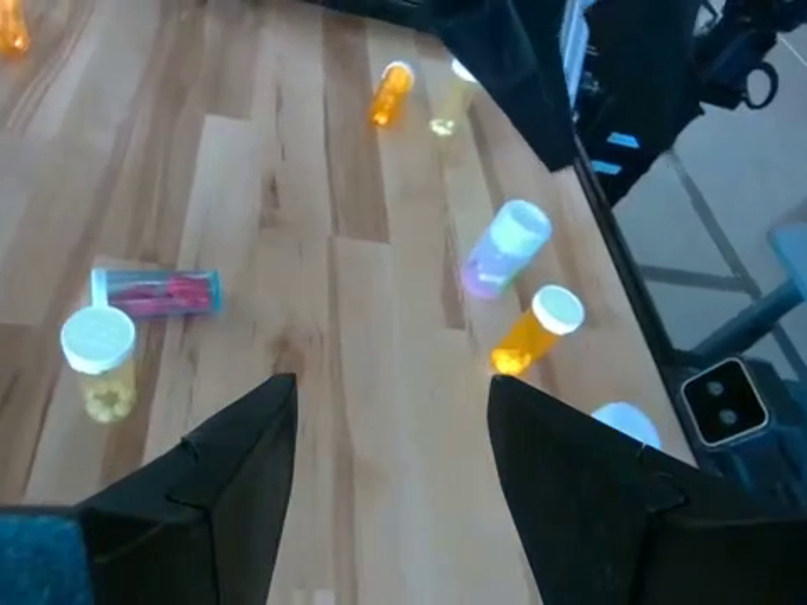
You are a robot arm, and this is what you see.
(1) Excluding the object nearer the right edge of the view, which one remains, the pink-filled bottle seen at (515, 236) or the white cap seen at (98, 336)?
Solution: The white cap
(2) If the camera moved only as far as the pink-filled bottle seen at (515, 236) is away, would it still fall short of the white cap seen at (98, 336)?
Solution: No
(3) An arrow in the image starts at the pink-filled bottle seen at (515, 236) and ends at the white cap seen at (98, 336). Ignoring vertical movement, which way does it point, left or right?
Solution: Left
(4) If the gripper ignored the item closer to the image's bottom edge, which of the white cap seen at (98, 336) or the pink-filled bottle seen at (515, 236) would it pick?
Solution: The pink-filled bottle
(5) If the white cap seen at (98, 336) and the pink-filled bottle seen at (515, 236) were lined up directly in front of the lens without changing how far each is from it, which would be at least partly hidden, the pink-filled bottle seen at (515, 236) or the white cap seen at (98, 336)?
Solution: The pink-filled bottle
